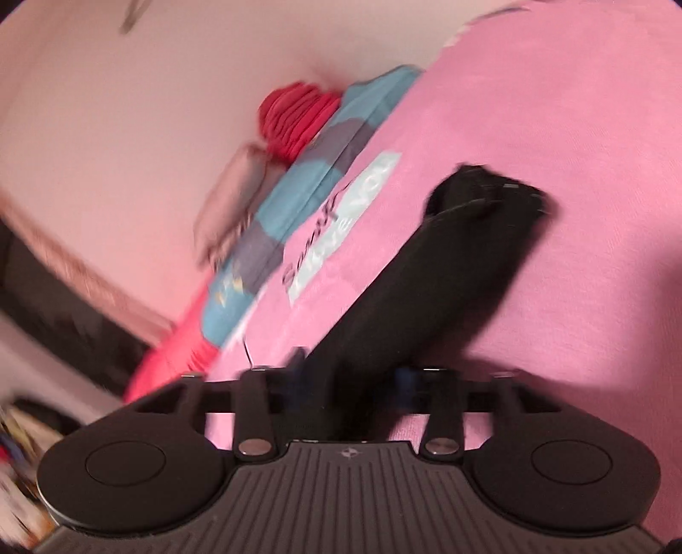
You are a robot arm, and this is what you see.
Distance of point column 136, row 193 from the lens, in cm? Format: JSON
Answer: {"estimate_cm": 120}
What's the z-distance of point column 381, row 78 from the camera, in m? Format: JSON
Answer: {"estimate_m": 0.89}
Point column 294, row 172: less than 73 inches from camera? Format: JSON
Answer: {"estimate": true}
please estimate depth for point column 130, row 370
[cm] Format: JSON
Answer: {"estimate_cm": 171}
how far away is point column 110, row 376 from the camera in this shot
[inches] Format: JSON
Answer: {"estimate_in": 65}
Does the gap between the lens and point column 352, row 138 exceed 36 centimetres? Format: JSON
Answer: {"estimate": true}
